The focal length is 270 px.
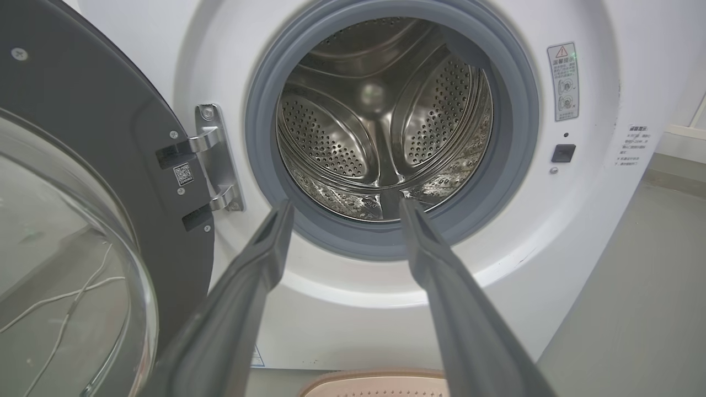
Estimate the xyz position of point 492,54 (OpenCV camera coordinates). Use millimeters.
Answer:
(141, -137, 268)

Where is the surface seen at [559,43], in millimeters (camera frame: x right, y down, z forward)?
(205, -146, 260)

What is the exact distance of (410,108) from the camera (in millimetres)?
678

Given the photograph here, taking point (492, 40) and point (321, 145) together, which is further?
point (321, 145)

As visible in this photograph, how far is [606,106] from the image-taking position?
0.278m

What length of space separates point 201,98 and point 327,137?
1.435 feet

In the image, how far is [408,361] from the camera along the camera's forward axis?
0.516 meters

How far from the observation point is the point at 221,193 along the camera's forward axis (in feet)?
1.108

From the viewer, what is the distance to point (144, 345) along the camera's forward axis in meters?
0.205

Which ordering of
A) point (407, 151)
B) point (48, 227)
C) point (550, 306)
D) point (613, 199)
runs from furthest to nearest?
point (407, 151)
point (550, 306)
point (613, 199)
point (48, 227)

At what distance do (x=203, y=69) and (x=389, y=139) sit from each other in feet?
1.628

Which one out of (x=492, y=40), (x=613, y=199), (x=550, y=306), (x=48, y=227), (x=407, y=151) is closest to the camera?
(x=48, y=227)

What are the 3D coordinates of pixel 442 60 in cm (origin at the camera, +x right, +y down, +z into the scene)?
(20.9, -30.2, 62.6)

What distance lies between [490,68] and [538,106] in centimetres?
7.1

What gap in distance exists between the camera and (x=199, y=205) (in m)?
0.304

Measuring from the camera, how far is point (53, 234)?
202 mm

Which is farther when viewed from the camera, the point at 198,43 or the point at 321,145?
the point at 321,145

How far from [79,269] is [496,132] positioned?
0.470m

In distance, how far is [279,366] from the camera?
54.1 centimetres

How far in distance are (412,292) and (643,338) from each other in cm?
62.6

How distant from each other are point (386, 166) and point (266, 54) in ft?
1.673

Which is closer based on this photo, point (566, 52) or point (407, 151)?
point (566, 52)

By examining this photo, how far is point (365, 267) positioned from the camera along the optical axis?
0.421 m
